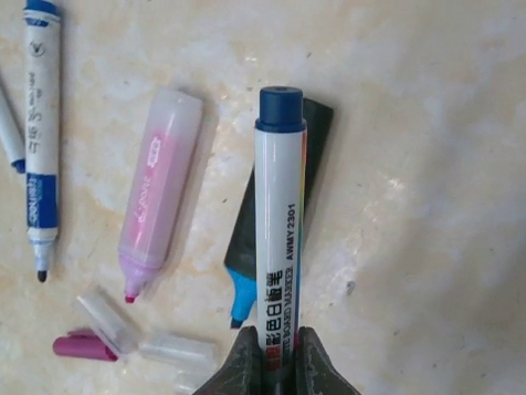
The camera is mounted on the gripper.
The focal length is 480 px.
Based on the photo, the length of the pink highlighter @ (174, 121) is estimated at 4.0 inches.
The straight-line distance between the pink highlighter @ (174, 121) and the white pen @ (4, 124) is 4.5 inches.
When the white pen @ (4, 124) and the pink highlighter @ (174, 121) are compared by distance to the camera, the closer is the pink highlighter.
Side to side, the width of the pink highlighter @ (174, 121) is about 0.9 inches.
